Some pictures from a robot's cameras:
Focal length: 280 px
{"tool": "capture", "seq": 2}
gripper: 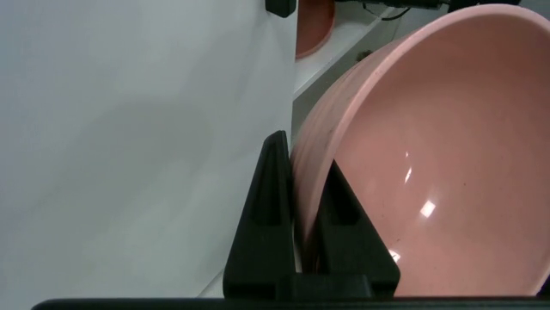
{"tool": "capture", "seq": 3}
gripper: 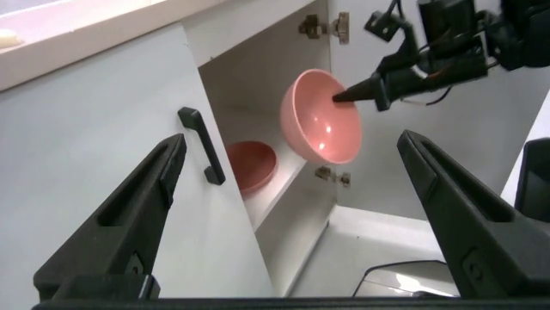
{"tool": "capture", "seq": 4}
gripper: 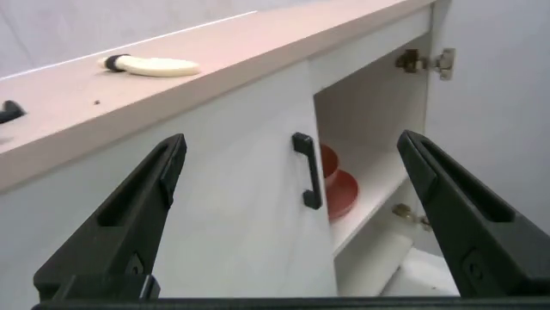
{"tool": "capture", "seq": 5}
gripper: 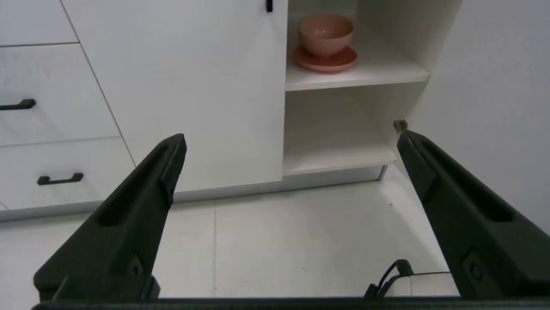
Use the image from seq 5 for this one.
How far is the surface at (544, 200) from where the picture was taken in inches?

It's roughly 20.2 in from the lens.

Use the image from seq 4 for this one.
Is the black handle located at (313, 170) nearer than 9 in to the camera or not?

nope

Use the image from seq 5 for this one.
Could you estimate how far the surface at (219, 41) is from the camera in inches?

21.9 in from the camera.

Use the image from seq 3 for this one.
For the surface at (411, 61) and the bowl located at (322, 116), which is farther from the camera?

The bowl located at (322, 116) is more distant.

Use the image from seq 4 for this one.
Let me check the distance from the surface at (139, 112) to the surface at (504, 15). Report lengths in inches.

Looks like 23.6 in.

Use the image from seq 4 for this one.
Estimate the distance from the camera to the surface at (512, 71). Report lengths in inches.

About 19.5 in.

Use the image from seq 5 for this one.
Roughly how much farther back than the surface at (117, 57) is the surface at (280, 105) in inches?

by 5.2 in

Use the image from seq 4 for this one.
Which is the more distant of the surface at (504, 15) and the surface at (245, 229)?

That's the surface at (504, 15).

